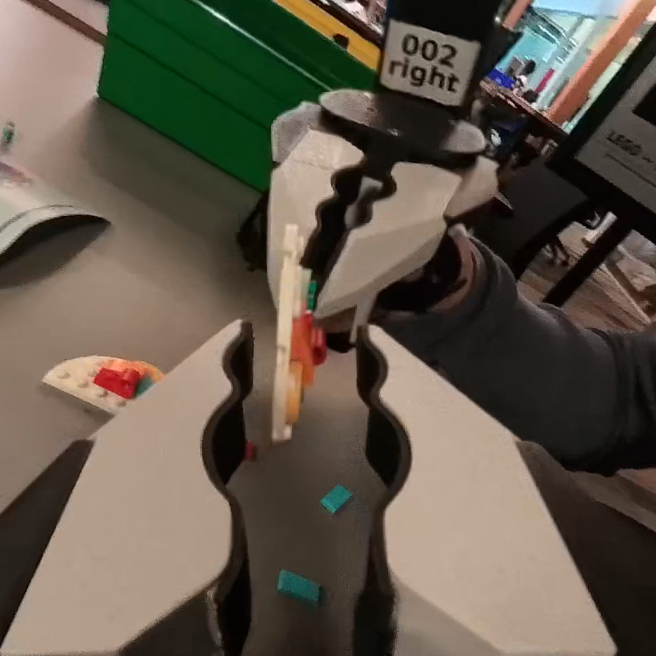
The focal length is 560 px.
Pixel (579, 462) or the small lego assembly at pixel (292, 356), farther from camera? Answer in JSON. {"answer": "pixel (579, 462)"}
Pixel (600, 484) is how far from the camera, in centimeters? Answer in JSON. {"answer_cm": 210.4}
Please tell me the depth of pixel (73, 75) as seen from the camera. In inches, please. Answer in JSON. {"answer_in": 18.8}
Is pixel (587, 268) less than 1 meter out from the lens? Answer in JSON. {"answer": true}
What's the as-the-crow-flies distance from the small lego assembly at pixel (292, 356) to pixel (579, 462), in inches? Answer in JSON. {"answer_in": 13.9}
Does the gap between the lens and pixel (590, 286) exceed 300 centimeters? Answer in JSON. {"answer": true}
